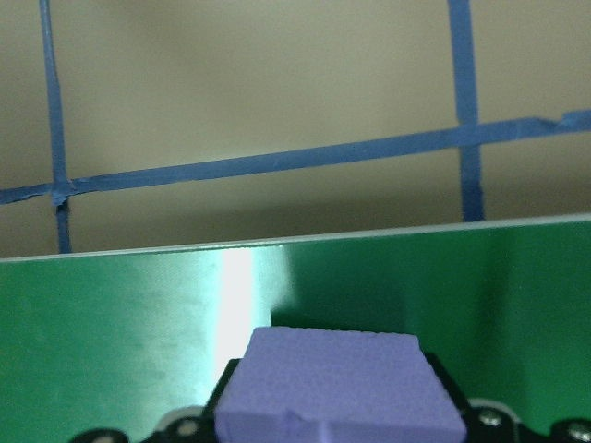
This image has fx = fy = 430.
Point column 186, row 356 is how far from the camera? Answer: Around 17.6 cm.
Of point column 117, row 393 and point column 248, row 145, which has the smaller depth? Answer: Point column 117, row 393.
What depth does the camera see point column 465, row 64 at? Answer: Around 21.2 cm.
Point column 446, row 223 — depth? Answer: Around 21.8 cm.
